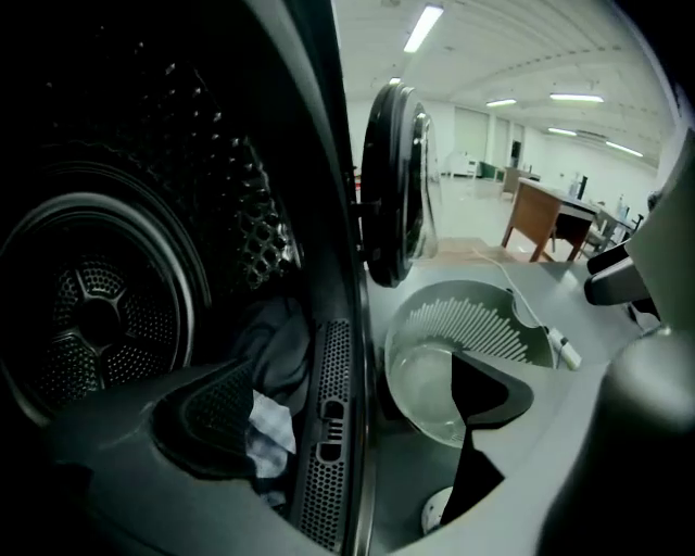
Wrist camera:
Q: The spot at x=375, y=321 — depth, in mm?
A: Somewhere near 606 mm.
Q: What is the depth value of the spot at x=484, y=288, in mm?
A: 329 mm, roughly.
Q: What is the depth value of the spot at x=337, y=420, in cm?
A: 16.4 cm.
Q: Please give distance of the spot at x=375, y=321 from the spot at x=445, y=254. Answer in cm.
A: Estimated: 80.7 cm.
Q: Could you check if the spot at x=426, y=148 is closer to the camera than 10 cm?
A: Nope.
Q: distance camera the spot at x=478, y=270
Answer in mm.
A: Looks like 755 mm.
